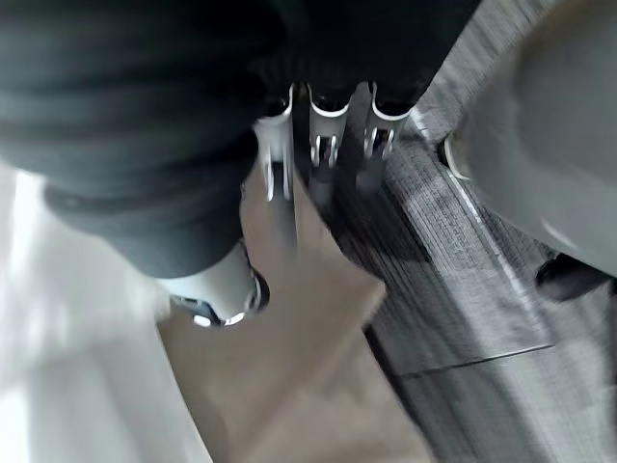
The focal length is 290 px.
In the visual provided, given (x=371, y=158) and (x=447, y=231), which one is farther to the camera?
(x=447, y=231)

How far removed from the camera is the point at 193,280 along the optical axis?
0.281ft

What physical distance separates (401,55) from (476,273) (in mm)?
606

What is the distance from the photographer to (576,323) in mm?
537

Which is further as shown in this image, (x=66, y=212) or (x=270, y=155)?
(x=270, y=155)

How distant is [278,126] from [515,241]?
606mm

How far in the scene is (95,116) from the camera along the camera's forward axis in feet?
0.152

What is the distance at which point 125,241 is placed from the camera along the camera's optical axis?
0.070 meters

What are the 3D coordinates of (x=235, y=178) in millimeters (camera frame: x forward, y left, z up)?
(67, 15, 15)

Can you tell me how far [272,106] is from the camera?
10.9cm

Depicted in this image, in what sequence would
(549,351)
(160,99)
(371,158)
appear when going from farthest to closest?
(549,351) > (371,158) > (160,99)

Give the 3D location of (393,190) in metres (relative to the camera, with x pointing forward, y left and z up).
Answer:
(0.604, -0.193, 0.109)

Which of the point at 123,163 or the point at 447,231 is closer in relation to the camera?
the point at 123,163

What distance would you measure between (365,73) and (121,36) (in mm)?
54

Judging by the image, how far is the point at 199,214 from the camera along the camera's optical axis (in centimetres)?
6.8

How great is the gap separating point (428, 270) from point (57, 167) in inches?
24.66

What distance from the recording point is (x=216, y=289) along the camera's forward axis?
0.092 metres

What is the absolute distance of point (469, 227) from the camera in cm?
56.9

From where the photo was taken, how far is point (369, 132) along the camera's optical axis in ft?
0.410

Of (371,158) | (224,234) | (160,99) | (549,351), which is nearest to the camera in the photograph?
(160,99)

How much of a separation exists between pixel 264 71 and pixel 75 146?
0.039m

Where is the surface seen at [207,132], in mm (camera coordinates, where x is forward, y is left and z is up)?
(56, 18, 21)

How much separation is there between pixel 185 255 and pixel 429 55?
3.08 inches
